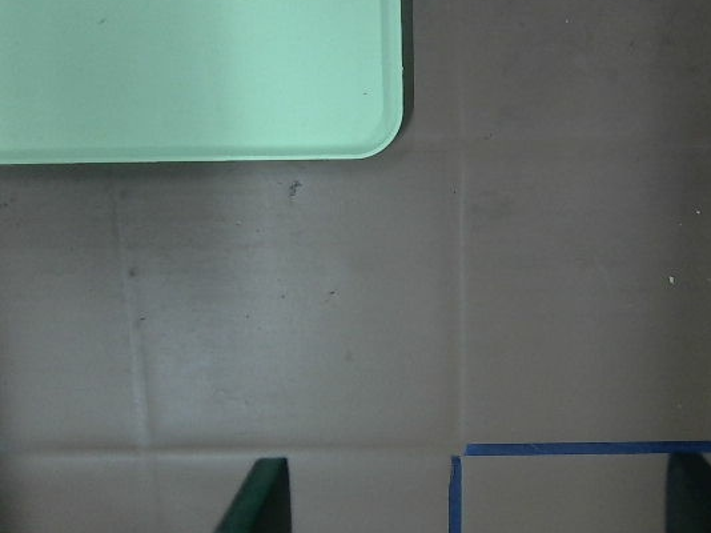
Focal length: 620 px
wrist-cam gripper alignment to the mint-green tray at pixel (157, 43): 0.201 m to the left and 0.174 m up
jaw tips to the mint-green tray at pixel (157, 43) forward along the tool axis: 0.283 m
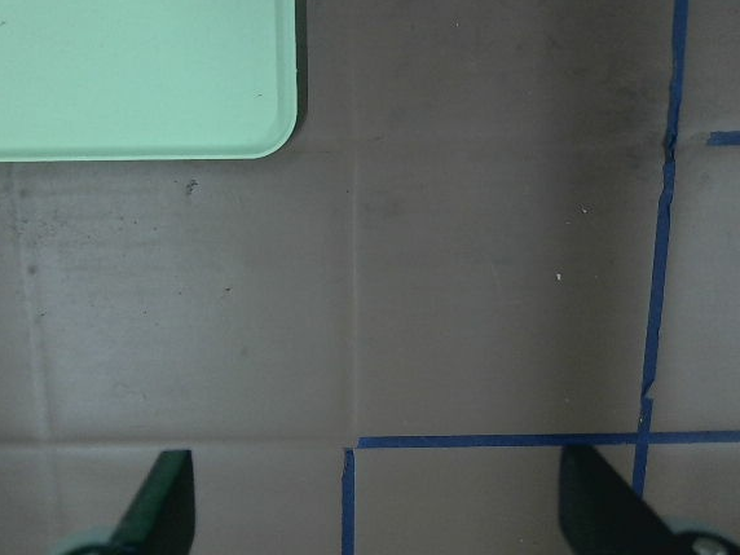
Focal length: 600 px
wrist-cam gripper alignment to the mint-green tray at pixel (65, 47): 0.199 m to the left and 0.173 m up
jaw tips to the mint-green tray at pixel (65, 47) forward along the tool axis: 0.280 m
